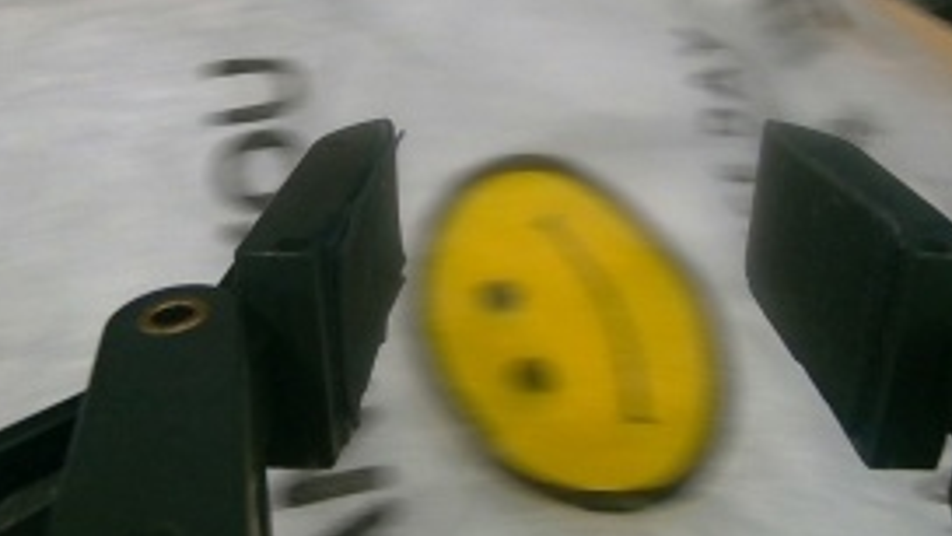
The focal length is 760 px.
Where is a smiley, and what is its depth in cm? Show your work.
Pixel: (572, 324)
Endpoints: (456, 201), (682, 478)
Size in the image = sqrt((682 - 456)^2 + (478 - 201)^2) = 357 px
Physical size ≈ 11.1 cm
Distance = focal length * physical size / size in the image = 760 * 11.1 / 357 = 23.6 cm
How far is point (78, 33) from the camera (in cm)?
30.1
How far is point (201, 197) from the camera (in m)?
0.253
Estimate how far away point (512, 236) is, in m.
0.253
